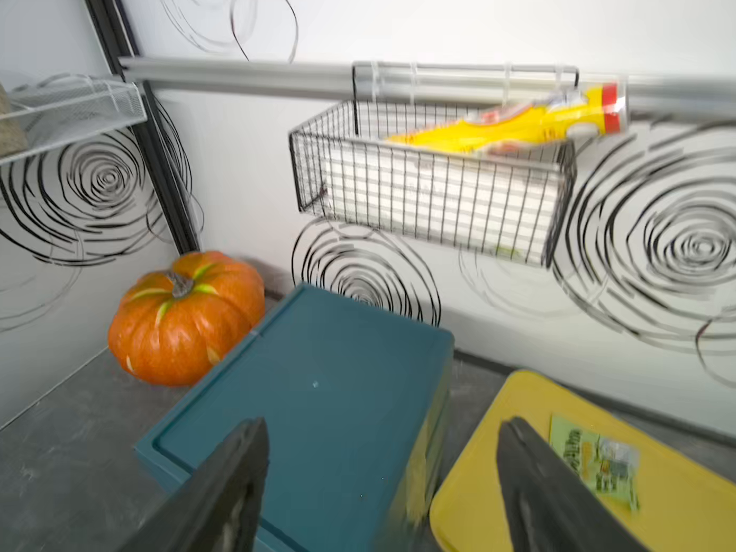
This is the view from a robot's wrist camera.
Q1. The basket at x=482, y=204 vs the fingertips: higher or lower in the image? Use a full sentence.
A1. The basket at x=482, y=204 is higher in the image.

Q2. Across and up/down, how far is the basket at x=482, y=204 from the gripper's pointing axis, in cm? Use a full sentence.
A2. Aligning the claw with the basket at x=482, y=204 in the tool frame takes 8.5 cm right and 2.9 cm down.

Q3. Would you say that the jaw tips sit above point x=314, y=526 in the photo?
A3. Yes.

